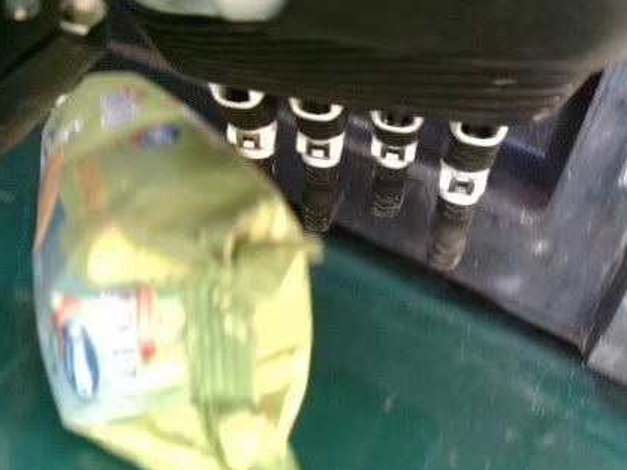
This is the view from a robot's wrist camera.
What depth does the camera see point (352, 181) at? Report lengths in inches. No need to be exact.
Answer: about 9 inches
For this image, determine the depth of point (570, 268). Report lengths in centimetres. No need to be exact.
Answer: about 20 centimetres
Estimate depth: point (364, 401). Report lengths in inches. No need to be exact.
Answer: about 5 inches
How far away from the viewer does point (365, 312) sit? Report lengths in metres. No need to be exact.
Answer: about 0.19 metres
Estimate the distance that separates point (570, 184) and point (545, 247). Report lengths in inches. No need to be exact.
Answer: about 1 inch
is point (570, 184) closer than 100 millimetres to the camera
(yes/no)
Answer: no
